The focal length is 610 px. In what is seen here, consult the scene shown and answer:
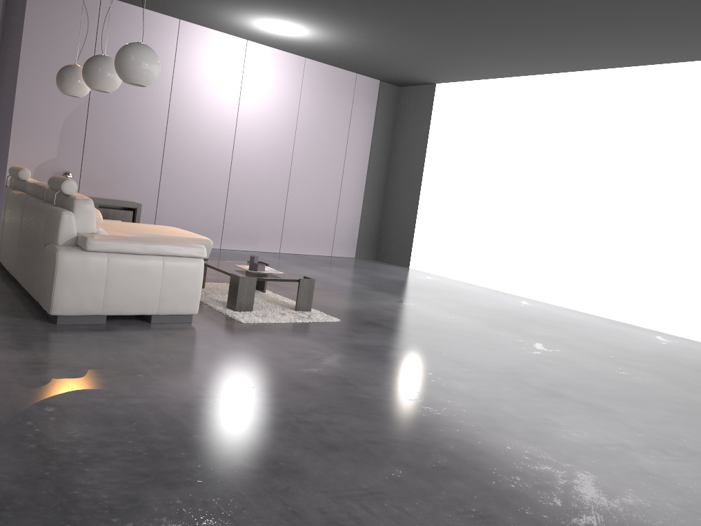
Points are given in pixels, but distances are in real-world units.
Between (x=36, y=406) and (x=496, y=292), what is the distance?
6745 millimetres

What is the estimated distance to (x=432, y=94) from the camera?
974cm

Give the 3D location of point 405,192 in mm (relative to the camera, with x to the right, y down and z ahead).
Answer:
(915, -1182, 10157)

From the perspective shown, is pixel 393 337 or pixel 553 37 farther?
pixel 553 37

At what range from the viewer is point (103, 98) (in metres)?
7.48

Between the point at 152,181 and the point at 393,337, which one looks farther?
the point at 152,181

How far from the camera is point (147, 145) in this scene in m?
7.91

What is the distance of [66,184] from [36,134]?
3.89 meters

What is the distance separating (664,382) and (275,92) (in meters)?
6.54

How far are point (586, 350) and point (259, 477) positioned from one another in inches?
150

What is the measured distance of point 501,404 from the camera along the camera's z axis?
3.33 meters

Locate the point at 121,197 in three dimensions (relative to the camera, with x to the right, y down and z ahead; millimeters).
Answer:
(-2944, -849, 7828)

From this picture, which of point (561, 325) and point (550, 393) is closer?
point (550, 393)

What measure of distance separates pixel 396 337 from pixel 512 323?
1851mm

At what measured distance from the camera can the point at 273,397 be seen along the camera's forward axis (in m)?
2.92

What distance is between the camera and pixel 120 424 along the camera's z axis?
2372 millimetres

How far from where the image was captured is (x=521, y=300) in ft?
25.7

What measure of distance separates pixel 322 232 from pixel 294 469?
775 cm

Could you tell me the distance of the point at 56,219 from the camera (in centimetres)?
370

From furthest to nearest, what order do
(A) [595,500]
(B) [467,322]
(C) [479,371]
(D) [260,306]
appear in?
(B) [467,322] → (D) [260,306] → (C) [479,371] → (A) [595,500]

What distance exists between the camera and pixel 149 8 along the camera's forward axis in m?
7.55

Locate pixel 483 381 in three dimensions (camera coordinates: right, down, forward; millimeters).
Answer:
(803, 713, 3736)

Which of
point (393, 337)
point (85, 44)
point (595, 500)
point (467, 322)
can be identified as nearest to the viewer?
point (595, 500)
